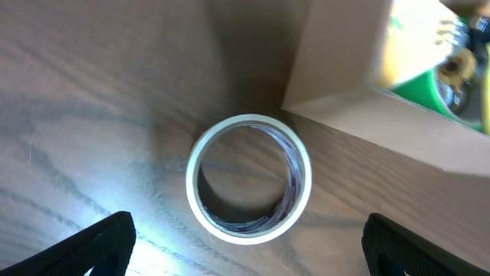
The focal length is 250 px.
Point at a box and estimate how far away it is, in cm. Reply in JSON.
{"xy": [334, 95], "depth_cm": 13.3}
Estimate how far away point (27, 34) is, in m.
0.156
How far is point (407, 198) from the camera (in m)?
0.241
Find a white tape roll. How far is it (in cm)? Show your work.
Location: (254, 232)
Edge pixels: (248, 114), (248, 244)
Size in pixels = 244 - 114 = 130 px
Physical size ≈ 8.9 cm
Distance = focal length * physical size / size in pixels = 250 * 8.9 / 130 = 17.1 cm
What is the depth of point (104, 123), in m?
0.169
